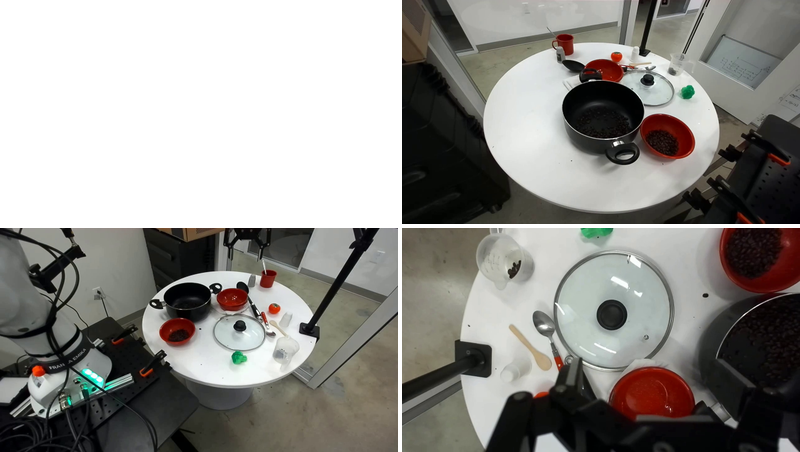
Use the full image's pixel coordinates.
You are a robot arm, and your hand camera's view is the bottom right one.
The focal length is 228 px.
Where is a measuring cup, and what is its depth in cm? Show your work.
Location: (492, 262)
Opposite edges: (487, 277), (519, 245)
Apparent size = sqrt((519 - 487)^2 + (277 - 245)^2) = 45 px
Physical size: about 8.8 cm
Depth = focal length * physical size / apparent size = 228 * 8.8 / 45 = 44.6 cm
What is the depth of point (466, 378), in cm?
54.4
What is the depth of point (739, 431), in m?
0.081
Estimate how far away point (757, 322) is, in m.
0.445
